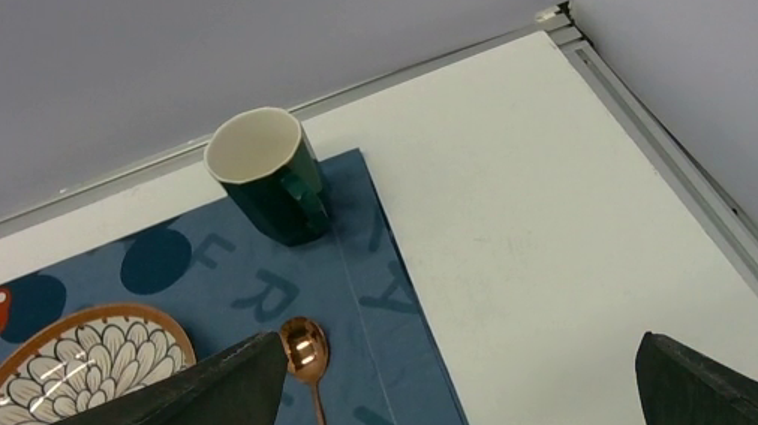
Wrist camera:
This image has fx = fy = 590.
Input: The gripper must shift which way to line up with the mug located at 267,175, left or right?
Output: left
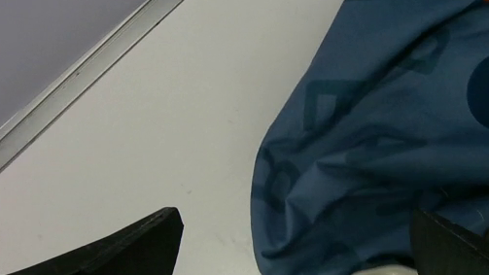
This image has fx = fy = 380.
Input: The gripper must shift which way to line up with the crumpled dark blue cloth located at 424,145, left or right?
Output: right
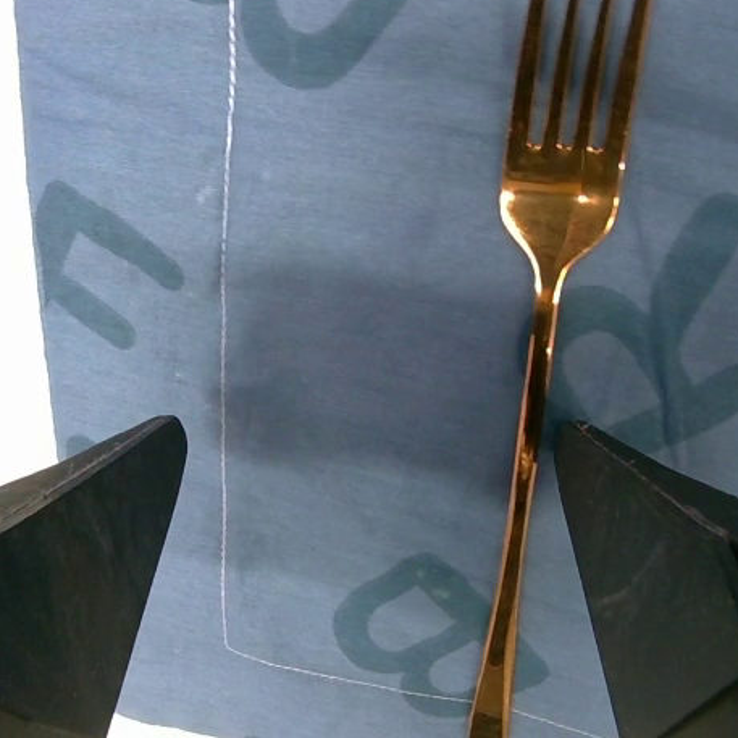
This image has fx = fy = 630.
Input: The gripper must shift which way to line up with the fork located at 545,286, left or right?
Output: right
